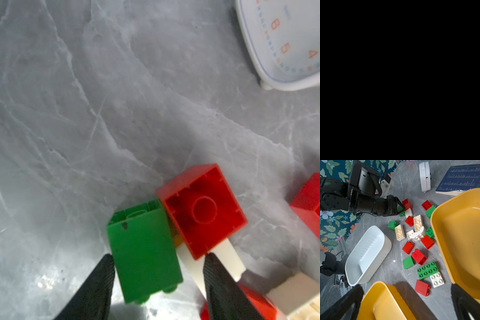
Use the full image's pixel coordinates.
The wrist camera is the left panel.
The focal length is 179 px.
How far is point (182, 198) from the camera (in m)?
0.099
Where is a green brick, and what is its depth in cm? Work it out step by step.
Location: (145, 255)
Edges: (114, 260), (174, 244)
Apparent span = sqrt((174 - 114)^2 + (260 - 244)^2) = 62 px
Actual span ≈ 3.1 cm
Distance = focal length * actual span / apparent span = 179 * 3.1 / 62 = 8.9 cm
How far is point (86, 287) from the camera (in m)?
0.069
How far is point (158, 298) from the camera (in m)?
0.122
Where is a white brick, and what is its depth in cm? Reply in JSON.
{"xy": [230, 255], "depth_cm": 11.2}
